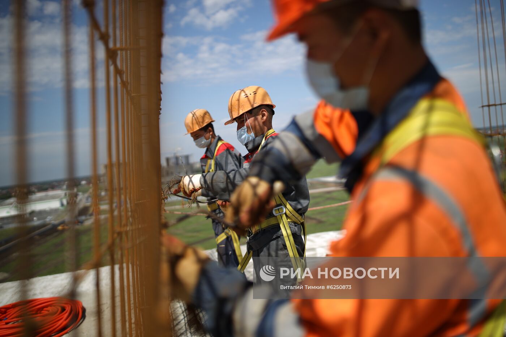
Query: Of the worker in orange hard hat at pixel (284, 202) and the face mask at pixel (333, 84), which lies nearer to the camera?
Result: The face mask.
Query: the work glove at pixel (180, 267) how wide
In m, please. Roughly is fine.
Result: Approximately 0.10 m.
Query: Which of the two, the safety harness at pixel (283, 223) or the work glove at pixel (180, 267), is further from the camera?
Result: The safety harness.
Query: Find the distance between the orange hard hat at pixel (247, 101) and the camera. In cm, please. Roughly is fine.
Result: Approximately 207 cm.
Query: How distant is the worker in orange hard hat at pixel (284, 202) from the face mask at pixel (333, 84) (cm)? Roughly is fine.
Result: Approximately 104 cm.
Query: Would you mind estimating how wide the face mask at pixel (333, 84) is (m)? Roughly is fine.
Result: Approximately 0.17 m.
